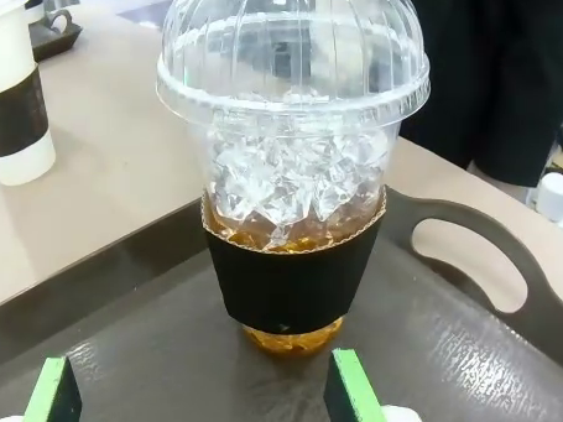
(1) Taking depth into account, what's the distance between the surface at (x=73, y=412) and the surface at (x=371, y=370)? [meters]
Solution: 0.155 m
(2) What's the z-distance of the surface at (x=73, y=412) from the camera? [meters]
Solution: 0.106 m
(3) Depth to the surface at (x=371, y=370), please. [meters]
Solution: 0.218 m
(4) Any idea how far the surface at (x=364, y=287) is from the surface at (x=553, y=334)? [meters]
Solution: 0.117 m
